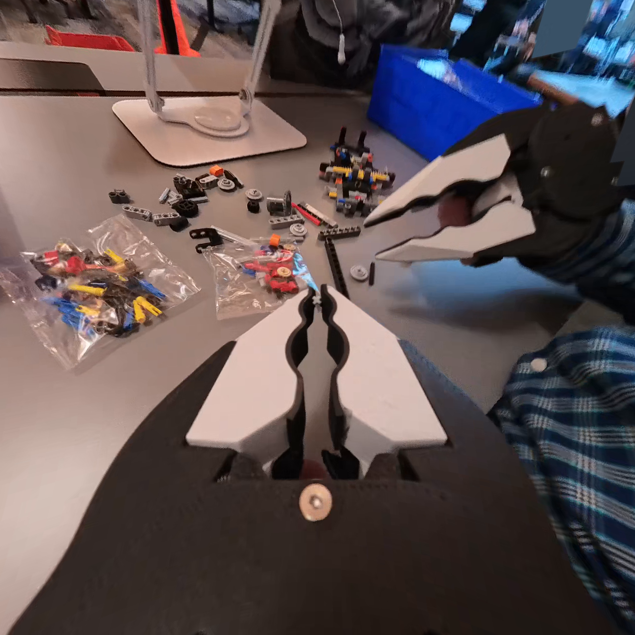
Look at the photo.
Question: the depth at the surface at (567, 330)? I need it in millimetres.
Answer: It's about 297 mm away.

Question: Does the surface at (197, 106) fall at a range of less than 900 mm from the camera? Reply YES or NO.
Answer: YES.

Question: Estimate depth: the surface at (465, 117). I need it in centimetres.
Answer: About 40.2 cm from the camera.

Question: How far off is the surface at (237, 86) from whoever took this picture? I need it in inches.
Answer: It's 18.9 in away.

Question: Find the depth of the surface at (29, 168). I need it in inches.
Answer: 10.2 in.

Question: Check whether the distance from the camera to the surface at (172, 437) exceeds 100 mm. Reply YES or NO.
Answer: NO.

